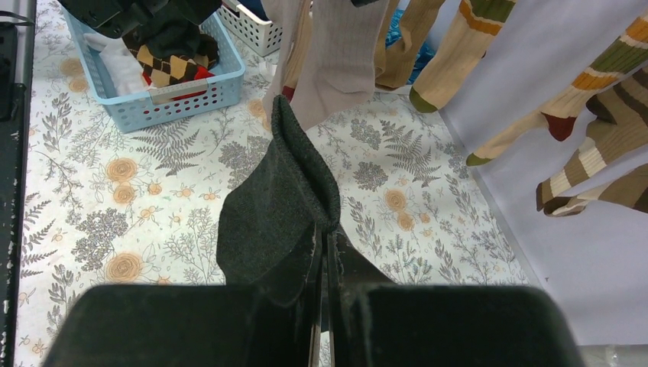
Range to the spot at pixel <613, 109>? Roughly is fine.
39 centimeters
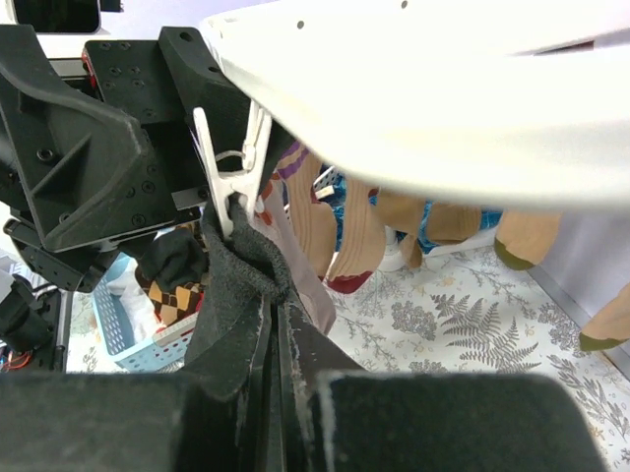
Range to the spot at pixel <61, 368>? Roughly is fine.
63 centimeters
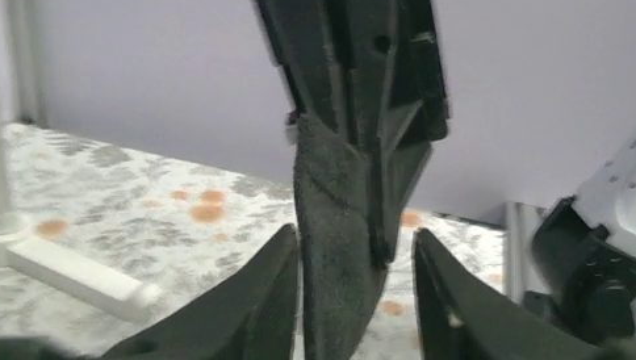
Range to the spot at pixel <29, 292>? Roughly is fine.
53 centimeters
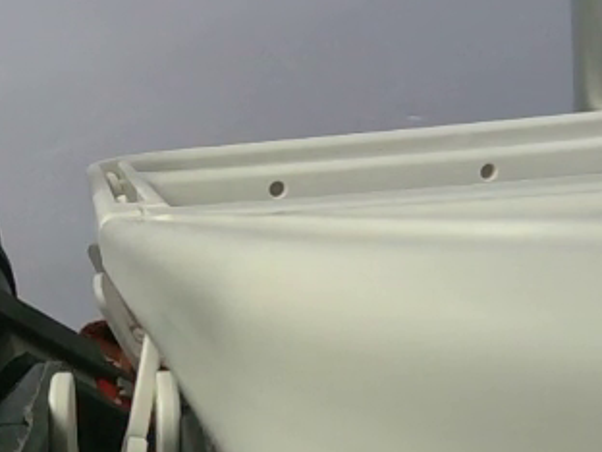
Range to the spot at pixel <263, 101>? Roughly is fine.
83 centimeters
